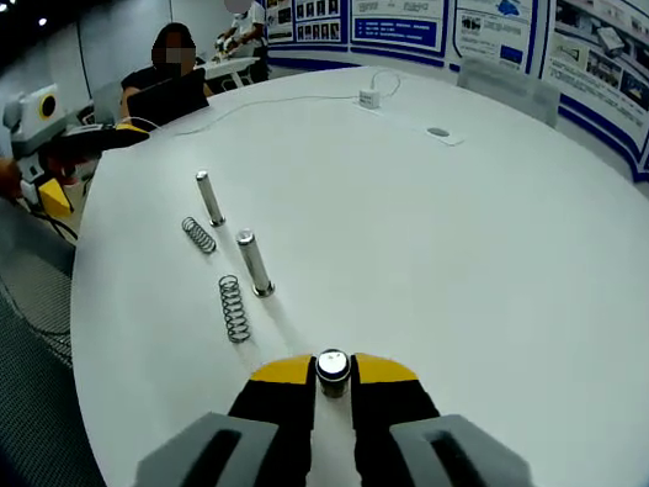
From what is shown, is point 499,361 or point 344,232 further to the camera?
point 344,232

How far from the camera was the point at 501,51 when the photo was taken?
45.89 inches

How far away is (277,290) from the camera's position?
19.3 cm

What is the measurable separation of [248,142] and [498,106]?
2.560 feet

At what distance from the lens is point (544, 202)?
260 millimetres

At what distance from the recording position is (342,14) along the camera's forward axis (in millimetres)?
2039

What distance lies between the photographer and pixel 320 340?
0.16 metres

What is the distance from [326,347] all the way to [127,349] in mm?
162

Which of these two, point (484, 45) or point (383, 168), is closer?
point (383, 168)

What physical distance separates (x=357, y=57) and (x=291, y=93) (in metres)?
2.42

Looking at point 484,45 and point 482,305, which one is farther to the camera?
point 484,45

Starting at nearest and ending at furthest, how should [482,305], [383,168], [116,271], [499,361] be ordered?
[499,361] < [482,305] < [116,271] < [383,168]

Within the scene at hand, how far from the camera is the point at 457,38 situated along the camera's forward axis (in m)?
1.39

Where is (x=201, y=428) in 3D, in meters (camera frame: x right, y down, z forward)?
(-0.032, 0.048, 0.049)

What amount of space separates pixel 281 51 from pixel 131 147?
4029mm

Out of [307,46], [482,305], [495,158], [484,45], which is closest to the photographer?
[482,305]

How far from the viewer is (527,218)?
23.8 cm

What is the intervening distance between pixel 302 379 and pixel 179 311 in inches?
5.72

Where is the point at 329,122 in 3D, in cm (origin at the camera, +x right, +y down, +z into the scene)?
(0.7, -21.6, 42.9)

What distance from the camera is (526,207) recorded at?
252mm

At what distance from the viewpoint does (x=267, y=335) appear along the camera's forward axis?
0.546ft

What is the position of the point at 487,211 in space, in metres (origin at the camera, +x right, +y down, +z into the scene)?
(0.182, -0.035, 0.248)

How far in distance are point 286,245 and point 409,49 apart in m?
2.51
